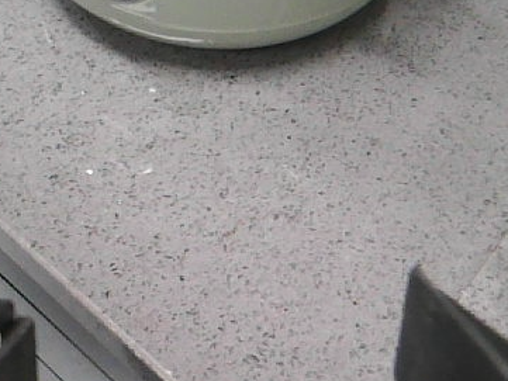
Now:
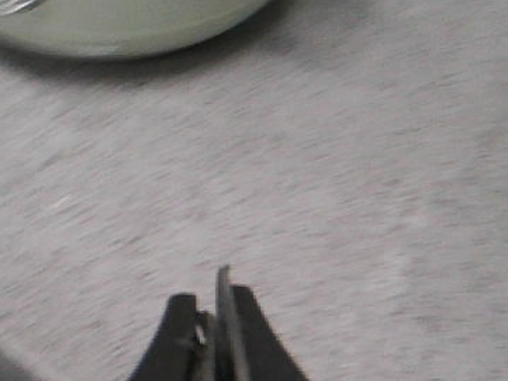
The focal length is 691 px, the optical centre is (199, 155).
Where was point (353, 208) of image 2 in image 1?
[445, 222]
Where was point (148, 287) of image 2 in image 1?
[241, 282]
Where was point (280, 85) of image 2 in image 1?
[377, 87]
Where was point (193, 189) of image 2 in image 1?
[287, 187]
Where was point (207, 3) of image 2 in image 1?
[316, 2]
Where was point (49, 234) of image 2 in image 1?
[148, 219]
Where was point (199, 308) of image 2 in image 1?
on the gripper
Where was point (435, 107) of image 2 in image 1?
out of view
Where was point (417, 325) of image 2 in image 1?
hidden
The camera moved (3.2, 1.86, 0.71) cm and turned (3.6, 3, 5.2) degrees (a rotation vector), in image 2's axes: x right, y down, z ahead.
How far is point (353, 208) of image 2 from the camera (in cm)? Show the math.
Match in image 1: (445, 222)
Lens distortion: small
With the camera's turn undone = (445, 222) rotated by (-3.6, -3, -5.2) degrees = (413, 244)
Shift in x = 413 − 353 = 60 px
Pixels from centre = 413 − 199 = 214 px
Depth = (focal length × move right − pixels from centre × move ahead) / shift = (691 × 3.2 − 214 × 0.71) / 60 = (2211.2 − 151.94) / 60 = 2059.26 / 60 = 34.3 cm
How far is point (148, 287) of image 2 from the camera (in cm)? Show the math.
Match in image 1: (241, 282)
Lens distortion: small
With the camera's turn undone = (241, 282) rotated by (-3.6, -3, -5.2) degrees = (219, 324)
Shift in x = 219 − 148 = 71 px
Pixels from centre = 219 − 199 = 20 px
Depth = (focal length × move right − pixels from centre × move ahead) / shift = (691 × 3.2 − 20 × 0.71) / 71 = (2211.2 − 14.2) / 71 = 2197 / 71 = 30.9 cm
